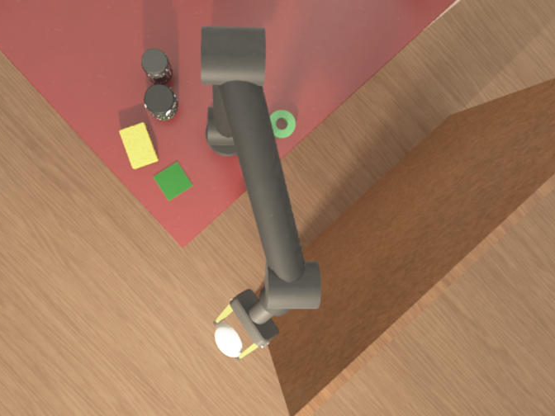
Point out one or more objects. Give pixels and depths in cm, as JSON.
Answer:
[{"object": "bowl", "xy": [228, 340], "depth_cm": 133.9}, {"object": "jar", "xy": [161, 101], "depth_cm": 146.1}]

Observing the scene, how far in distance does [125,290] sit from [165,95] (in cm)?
113.8

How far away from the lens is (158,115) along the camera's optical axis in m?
1.485

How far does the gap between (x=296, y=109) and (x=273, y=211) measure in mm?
645

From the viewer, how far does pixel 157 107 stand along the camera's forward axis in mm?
1460

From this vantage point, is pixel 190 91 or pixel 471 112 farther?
pixel 471 112

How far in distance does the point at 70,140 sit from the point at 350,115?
3.631ft

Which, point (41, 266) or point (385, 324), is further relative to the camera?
point (41, 266)

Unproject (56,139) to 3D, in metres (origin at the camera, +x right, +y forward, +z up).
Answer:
(-0.857, 2.336, 0.267)

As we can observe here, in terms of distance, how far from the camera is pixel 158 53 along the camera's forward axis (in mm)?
1432

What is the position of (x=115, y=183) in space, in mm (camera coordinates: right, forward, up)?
(-635, 2360, 95)

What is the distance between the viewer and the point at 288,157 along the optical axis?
242.1 centimetres

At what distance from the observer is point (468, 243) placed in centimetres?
115.0

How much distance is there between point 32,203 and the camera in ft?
7.651

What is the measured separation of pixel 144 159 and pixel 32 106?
1028mm

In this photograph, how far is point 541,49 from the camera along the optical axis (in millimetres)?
2510

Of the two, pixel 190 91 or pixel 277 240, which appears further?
pixel 190 91

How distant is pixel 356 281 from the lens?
150.1 cm
